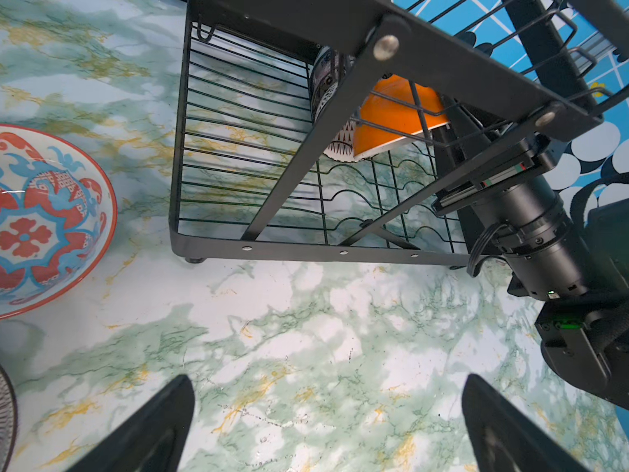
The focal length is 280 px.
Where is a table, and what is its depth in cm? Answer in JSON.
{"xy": [299, 342], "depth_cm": 28.7}
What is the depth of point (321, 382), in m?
0.284
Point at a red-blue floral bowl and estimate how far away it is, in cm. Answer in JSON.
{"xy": [6, 223], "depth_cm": 20.9}
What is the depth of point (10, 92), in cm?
24.4
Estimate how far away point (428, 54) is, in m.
0.096
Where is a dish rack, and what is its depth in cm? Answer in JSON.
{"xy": [299, 253], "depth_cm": 26.2}
